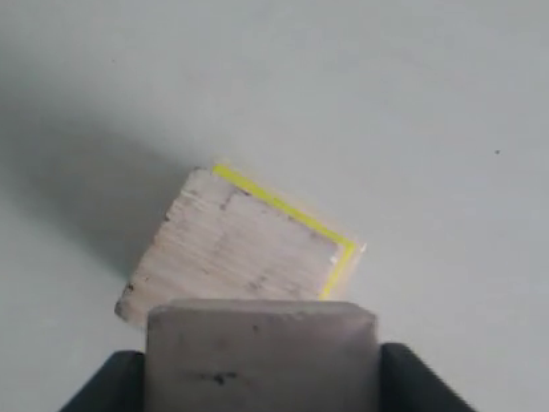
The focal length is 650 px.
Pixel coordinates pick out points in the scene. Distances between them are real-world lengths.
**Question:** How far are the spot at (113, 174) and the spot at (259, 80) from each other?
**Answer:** 10.4cm

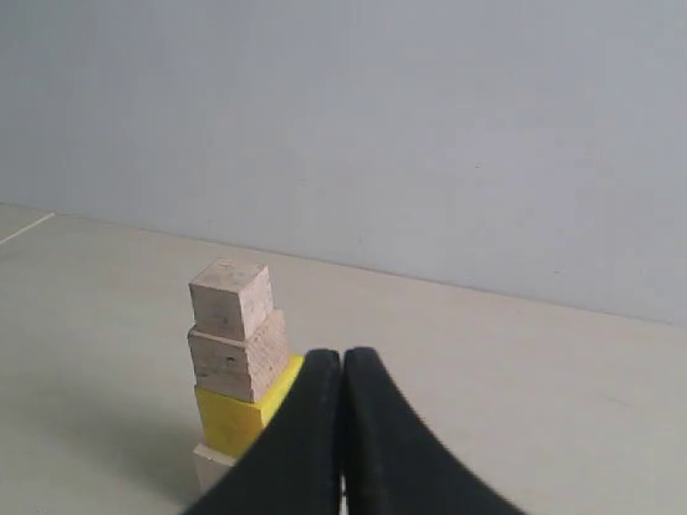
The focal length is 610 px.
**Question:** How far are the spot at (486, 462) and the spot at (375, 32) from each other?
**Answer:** 45.2cm

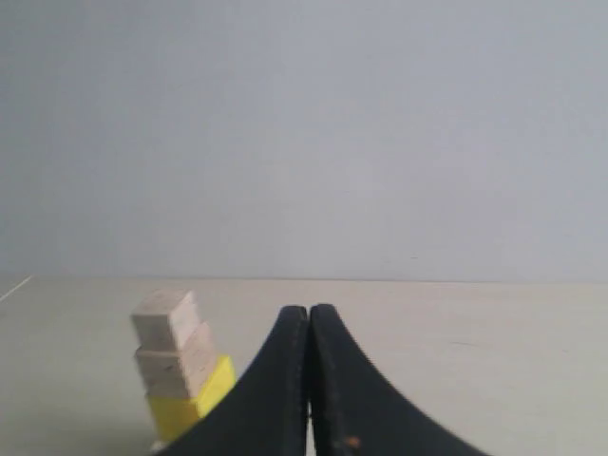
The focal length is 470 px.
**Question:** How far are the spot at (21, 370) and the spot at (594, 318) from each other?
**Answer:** 85.1cm

